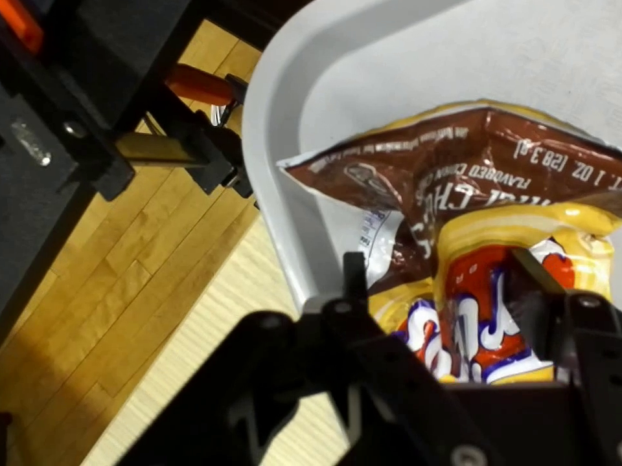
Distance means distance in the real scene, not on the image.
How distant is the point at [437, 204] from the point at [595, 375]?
approx 7.5 cm
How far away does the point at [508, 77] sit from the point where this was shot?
17.9 cm.
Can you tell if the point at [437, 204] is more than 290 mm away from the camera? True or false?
False
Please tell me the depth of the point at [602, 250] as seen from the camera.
16.2 cm or so.
